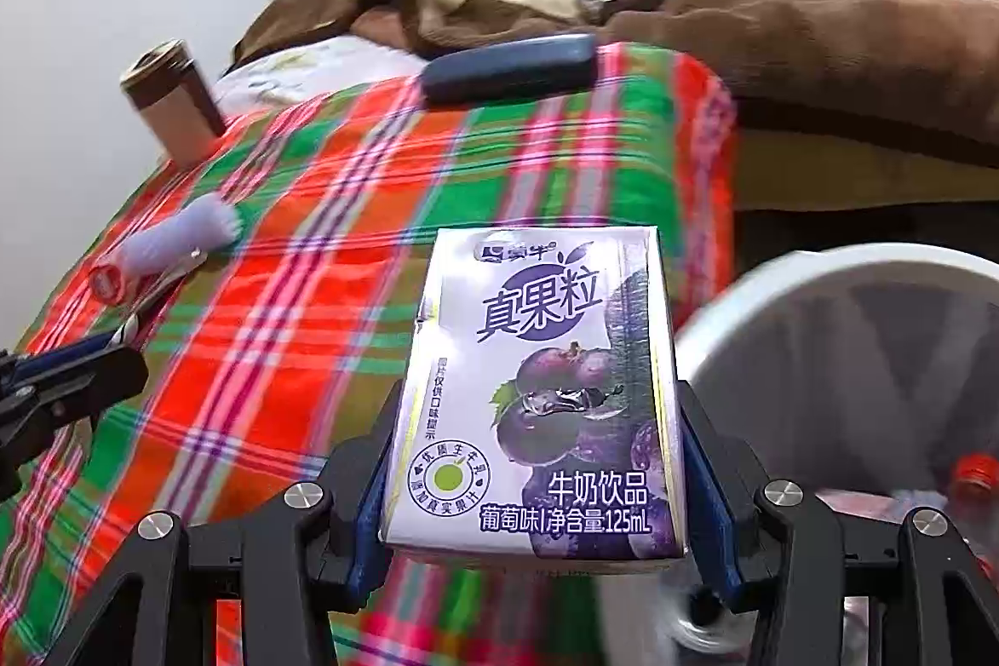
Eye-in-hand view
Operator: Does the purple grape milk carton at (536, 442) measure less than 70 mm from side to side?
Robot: Yes
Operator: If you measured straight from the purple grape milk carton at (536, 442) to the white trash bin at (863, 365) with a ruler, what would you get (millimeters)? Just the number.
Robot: 212
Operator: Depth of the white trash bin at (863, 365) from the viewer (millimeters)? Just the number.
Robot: 220
